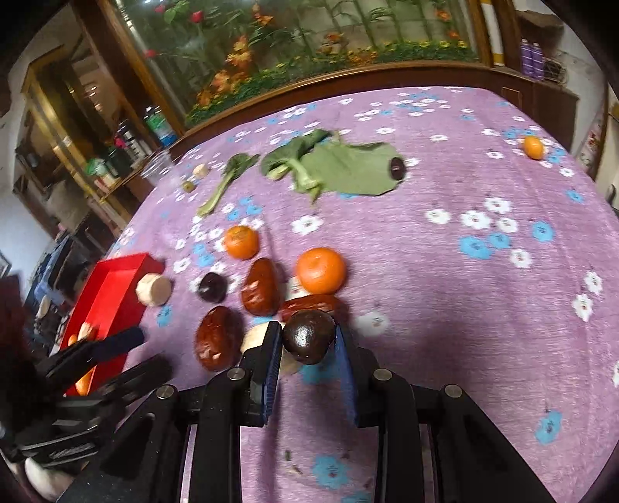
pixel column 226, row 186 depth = 13.3 inches.
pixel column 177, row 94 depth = 39.7 inches.
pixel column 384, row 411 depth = 2.4 inches.
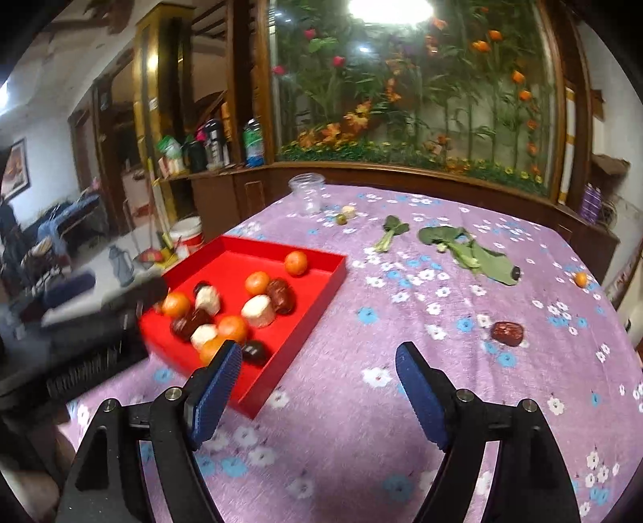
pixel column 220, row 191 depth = 58.2 inches.
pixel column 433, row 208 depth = 22.9 inches.
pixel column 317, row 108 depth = 47.8 inches.
